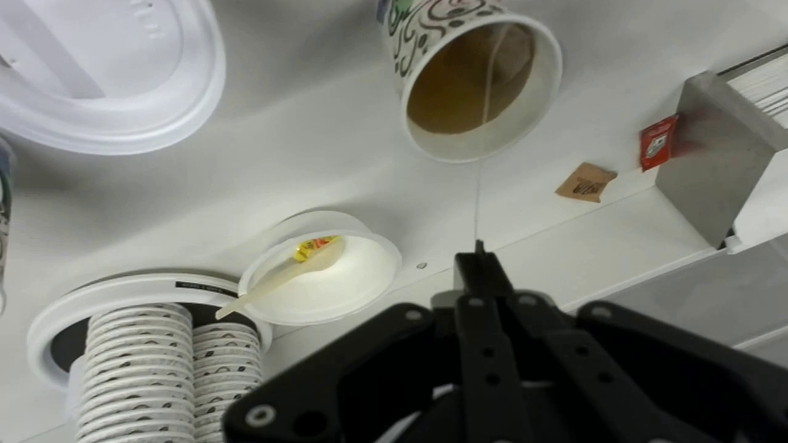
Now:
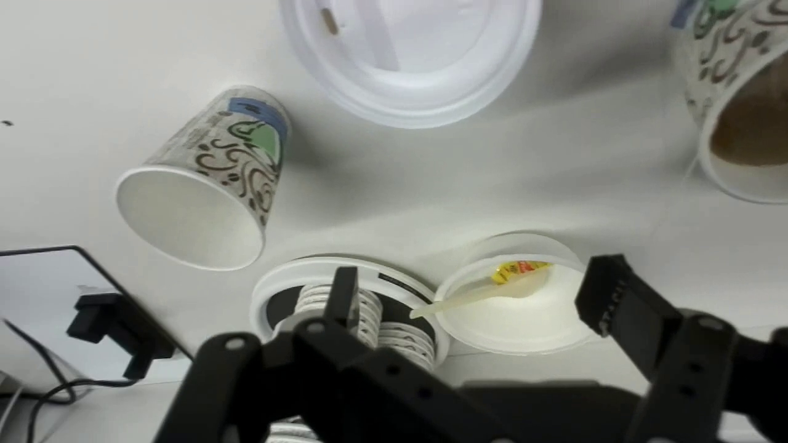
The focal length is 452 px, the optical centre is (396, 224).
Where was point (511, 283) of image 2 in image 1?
[311, 259]
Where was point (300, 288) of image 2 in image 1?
[87, 320]
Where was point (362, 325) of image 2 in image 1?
[169, 339]
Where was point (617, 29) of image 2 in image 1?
[337, 22]
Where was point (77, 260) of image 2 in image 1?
out of view
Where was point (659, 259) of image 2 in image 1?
[428, 208]
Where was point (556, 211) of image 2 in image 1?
[334, 186]
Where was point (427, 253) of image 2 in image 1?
[224, 250]
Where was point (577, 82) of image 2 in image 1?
[317, 71]
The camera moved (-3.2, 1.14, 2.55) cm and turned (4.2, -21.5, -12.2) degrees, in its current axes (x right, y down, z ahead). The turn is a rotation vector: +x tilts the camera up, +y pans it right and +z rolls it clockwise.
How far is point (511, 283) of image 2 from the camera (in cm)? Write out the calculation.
Match in image 1: (311, 259)
Lens distortion: small
Corrected for the turn = (311, 259) rotated by (-4.2, 21.5, 12.2) degrees = (472, 292)
Shift in x = 472 - 511 = -39 px
Pixels from centre = 472 - 396 = 76 px
Depth = (focal length * move right - pixels from centre * move ahead) / shift = (452 * (-3.2) - 76 * 2.55) / (-39) = (-1446.4 - 193.8) / (-39) = -1640.2 / (-39) = 42.1 cm
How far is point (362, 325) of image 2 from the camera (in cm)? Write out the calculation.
Match in image 1: (169, 339)
Lens distortion: small
Corrected for the turn = (169, 339) rotated by (-4.2, 21.5, 12.2) degrees = (332, 331)
Shift in x = 332 - 362 = -30 px
Pixels from centre = 332 - 396 = -64 px
Depth = (focal length * move right - pixels from centre * move ahead) / shift = (452 * (-3.2) - (-64) * 2.55) / (-30) = (-1446.4 - (-163.2)) / (-30) = -1283.2 / (-30) = 42.8 cm
